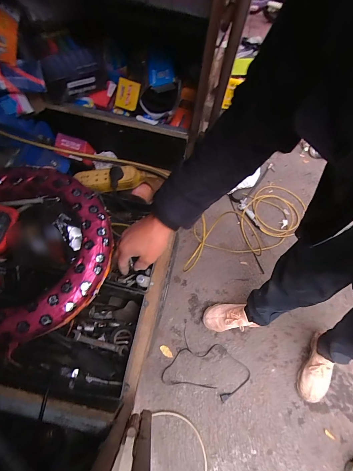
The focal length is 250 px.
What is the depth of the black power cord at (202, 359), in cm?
104.2
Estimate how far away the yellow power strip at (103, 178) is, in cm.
64.9
